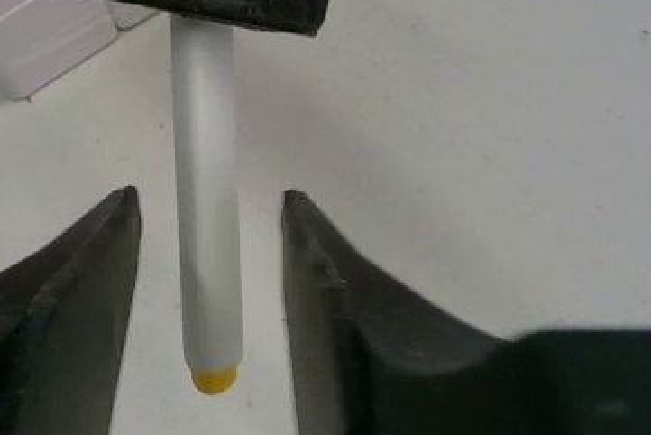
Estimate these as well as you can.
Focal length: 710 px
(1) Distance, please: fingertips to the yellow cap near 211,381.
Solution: 3.7 cm.
